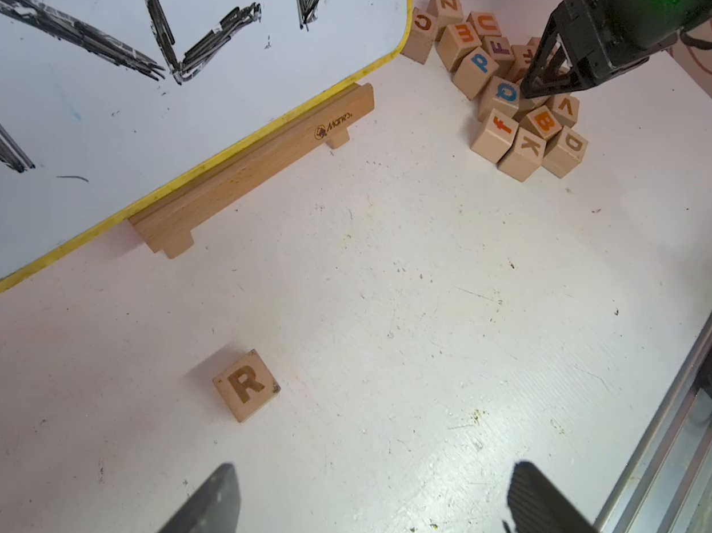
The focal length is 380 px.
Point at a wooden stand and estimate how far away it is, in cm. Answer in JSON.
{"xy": [165, 223], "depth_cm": 23.0}
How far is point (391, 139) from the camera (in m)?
0.36
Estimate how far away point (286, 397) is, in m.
0.27
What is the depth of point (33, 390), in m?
0.23
